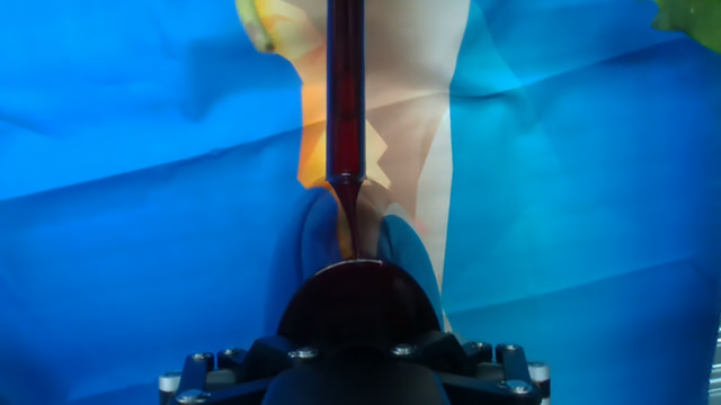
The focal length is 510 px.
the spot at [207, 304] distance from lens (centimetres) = 48.3
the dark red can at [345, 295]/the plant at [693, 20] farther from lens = plant
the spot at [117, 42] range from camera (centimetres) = 37.2
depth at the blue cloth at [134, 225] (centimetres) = 44.2
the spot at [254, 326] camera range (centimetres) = 49.8
